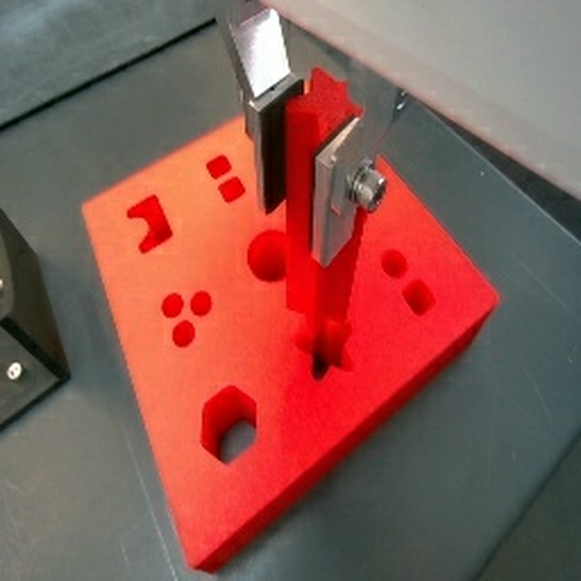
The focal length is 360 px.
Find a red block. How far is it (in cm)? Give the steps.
Position in the image: (416, 300)
Edge pixels: (129, 179), (355, 442)
Apparent size = √((355 − 129)² + (442 − 179)²) = 347 px
True size ≈ 23.4 cm
Depth = focal length × true size / apparent size = 360 × 23.4 / 347 = 24.3 cm
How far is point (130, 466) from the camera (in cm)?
24.5
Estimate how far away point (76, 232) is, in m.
0.338
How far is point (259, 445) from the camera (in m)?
0.200
